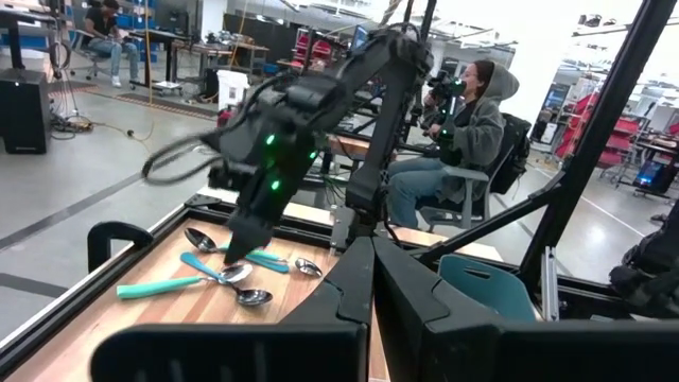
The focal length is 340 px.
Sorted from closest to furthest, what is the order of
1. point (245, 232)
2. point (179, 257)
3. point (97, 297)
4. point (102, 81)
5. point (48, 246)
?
point (245, 232)
point (97, 297)
point (179, 257)
point (48, 246)
point (102, 81)

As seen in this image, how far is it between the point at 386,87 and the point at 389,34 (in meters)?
0.101

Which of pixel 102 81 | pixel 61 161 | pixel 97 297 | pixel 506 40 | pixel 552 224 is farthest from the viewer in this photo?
pixel 102 81

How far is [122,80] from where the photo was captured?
5145 mm

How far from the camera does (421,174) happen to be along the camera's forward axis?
5.666 ft

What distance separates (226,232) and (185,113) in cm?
476.9

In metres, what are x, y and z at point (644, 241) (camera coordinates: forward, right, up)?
(0.703, 0.627, -0.099)

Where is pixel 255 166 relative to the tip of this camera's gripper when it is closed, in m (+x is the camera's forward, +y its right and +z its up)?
(0.300, -0.113, 0.052)

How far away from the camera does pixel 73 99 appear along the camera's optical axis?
4215 millimetres

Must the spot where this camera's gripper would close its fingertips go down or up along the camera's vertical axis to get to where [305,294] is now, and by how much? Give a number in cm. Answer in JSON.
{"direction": "down", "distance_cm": 14.9}

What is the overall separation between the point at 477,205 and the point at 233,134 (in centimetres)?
163.8

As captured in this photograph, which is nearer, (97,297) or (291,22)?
(97,297)

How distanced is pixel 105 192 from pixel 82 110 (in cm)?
221.8

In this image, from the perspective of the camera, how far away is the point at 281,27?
4807 mm

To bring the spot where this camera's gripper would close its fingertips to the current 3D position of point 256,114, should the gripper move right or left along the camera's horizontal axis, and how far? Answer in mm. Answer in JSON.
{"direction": "left", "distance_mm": 108}

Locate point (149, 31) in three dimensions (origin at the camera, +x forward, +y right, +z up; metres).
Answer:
(4.579, -2.593, 2.187)

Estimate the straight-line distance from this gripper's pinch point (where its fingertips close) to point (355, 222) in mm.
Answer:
606

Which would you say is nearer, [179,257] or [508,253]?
[179,257]

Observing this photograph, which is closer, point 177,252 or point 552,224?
point 177,252

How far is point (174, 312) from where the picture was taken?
0.481 m

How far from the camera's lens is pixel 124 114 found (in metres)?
4.263

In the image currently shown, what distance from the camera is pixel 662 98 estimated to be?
4770 mm

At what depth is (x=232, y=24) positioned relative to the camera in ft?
15.801

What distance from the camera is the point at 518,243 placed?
3000 millimetres

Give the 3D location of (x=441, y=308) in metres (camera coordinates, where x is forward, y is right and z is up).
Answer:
(0.062, 0.018, -0.021)

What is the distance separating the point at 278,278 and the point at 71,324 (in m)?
0.286

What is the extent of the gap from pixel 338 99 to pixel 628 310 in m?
0.762
